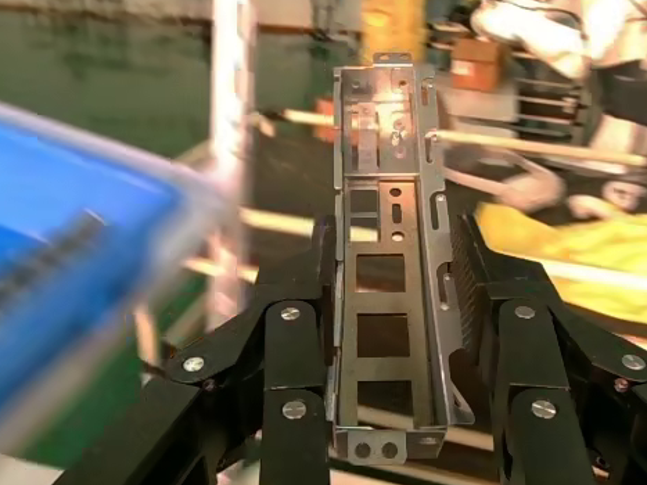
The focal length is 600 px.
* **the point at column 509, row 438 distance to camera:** 0.089 m
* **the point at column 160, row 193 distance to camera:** 0.390 m
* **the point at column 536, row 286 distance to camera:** 0.127 m
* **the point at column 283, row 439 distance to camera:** 0.090 m
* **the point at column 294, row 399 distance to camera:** 0.098 m
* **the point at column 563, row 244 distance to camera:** 1.004 m
